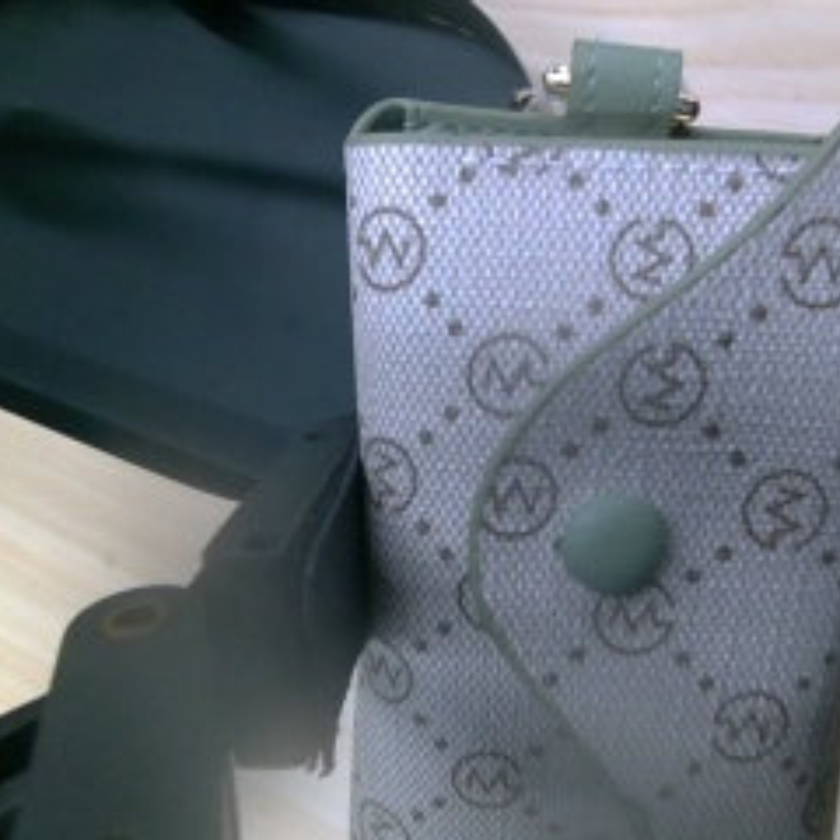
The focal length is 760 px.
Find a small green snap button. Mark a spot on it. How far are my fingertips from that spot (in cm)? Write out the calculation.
Where the fingertips would meet: pixel (587, 463), depth ≈ 11.2 cm
Small green snap button: pixel (614, 540), depth ≈ 7.6 cm
Ahead = object depth - fingertip depth = 7.6 - 11.2 = -3.6 cm
Right of the fingertips ≈ 0.0 cm
Down from the fingertips ≈ 0.6 cm
Distance = sqrt(ahead^2 + right^2 + down^2) = sqrt((-3.6)^2 + 0.0^2 + 0.6^2) = 3.6 cm
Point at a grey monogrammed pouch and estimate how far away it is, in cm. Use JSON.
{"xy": [635, 281], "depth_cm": 7.3}
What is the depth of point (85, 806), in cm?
4.7
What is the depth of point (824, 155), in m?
0.069
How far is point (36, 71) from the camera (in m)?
0.274
